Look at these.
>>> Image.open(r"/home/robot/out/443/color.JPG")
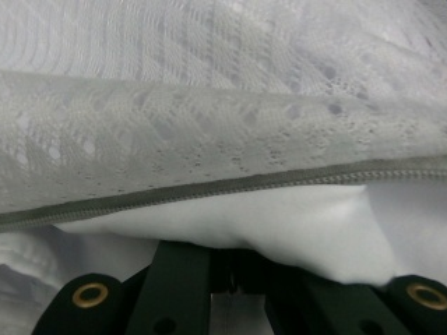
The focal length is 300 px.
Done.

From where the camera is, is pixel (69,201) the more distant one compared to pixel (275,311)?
Yes

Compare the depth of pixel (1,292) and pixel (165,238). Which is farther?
Pixel (1,292)

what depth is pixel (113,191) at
Approx. 0.091 meters

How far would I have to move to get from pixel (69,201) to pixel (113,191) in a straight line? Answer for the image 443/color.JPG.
Approx. 0.014 meters

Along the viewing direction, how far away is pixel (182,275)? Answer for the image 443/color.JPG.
Approx. 0.060 meters

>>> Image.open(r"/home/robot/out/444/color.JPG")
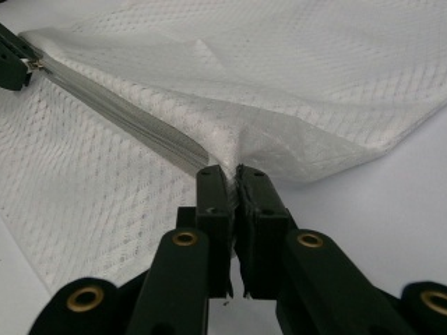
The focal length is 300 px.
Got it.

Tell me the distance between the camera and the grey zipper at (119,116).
Approx. 0.161 meters

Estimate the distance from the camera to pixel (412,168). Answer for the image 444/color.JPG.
Approx. 0.168 meters

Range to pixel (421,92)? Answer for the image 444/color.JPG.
Approx. 0.201 meters

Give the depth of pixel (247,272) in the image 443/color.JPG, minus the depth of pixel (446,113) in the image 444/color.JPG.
-0.111 meters

